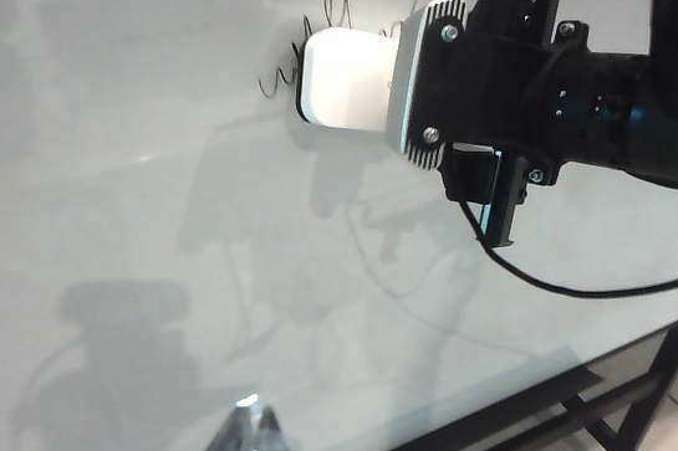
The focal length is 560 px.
The writing lies roughly 31 centimetres from the fingertips.
The side-to-side move that centers the gripper on the eraser is 3 centimetres right.
The eraser appears at a camera distance of 38 centimetres.
To bring the tool in line with the whiteboard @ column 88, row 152, nudge it left.
The estimated depth of the whiteboard from the camera is 34 centimetres.
